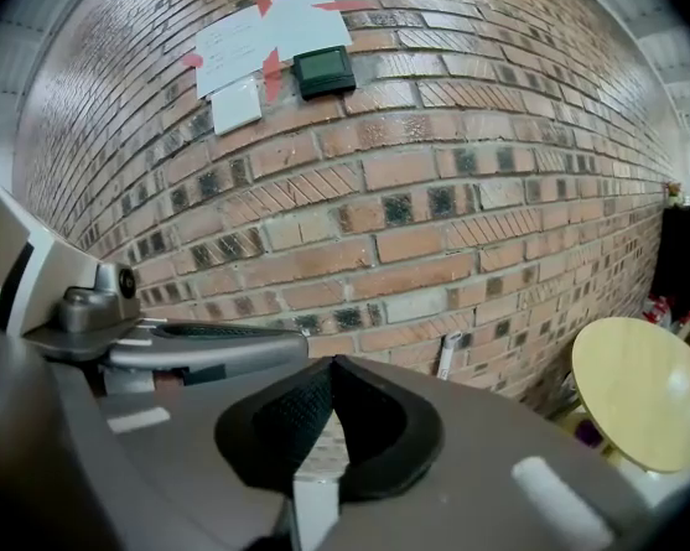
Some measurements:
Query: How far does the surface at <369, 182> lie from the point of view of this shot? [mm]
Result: 268 millimeters
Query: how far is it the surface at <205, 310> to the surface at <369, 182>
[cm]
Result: 42.3 centimeters
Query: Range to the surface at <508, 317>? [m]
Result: 0.352 meters
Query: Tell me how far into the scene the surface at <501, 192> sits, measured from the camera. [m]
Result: 0.264 meters
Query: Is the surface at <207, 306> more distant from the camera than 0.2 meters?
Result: yes
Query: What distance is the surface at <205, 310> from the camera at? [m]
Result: 0.356 meters
